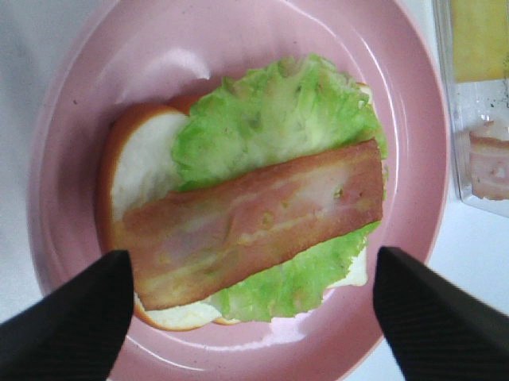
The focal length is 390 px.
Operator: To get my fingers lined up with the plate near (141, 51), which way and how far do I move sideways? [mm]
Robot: Maybe 42 millimeters left.
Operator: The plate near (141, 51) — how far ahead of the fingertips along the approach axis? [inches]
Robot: 2.3 inches ahead.
